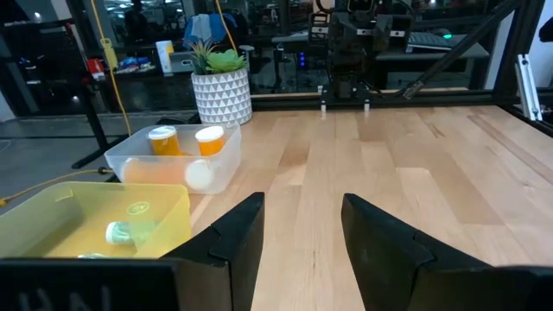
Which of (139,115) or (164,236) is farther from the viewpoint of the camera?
(139,115)

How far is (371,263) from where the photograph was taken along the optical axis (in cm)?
7.8

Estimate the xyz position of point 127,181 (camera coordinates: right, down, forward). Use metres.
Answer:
(-0.231, 0.036, 0.425)

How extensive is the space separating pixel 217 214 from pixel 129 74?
209.7cm

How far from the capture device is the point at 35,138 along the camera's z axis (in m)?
3.028

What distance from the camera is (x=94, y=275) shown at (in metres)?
0.035

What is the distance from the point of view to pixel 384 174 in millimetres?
429

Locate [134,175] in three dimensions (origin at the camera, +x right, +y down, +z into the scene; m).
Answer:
(-0.217, 0.027, 0.417)

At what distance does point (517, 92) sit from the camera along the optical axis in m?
0.624

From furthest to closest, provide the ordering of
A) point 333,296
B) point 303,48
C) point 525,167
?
point 303,48
point 525,167
point 333,296

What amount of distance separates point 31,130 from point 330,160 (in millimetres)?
4187

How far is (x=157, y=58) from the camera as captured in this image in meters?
2.170

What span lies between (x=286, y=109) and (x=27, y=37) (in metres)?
2.324

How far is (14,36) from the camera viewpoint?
6.572ft

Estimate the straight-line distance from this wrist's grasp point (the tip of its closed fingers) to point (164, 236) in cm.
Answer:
20.6

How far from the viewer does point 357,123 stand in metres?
0.624

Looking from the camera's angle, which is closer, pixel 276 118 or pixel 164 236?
pixel 164 236

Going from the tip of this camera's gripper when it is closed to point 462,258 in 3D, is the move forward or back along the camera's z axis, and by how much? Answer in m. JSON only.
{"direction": "back", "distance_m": 0.051}

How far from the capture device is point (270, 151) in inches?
20.84

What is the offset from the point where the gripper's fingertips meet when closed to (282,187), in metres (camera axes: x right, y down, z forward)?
(-0.006, 0.025, 0.306)

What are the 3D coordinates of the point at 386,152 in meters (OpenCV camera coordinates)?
(0.189, -0.010, 0.489)

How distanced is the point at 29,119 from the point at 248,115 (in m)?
4.444

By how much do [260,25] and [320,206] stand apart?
3.143 metres

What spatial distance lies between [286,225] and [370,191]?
5.24 inches

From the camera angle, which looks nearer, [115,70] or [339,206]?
[339,206]

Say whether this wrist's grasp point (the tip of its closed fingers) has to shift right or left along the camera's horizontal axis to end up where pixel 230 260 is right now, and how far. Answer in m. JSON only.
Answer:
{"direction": "left", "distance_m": 0.021}

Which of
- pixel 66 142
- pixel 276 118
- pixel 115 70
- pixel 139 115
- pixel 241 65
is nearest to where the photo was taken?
pixel 241 65
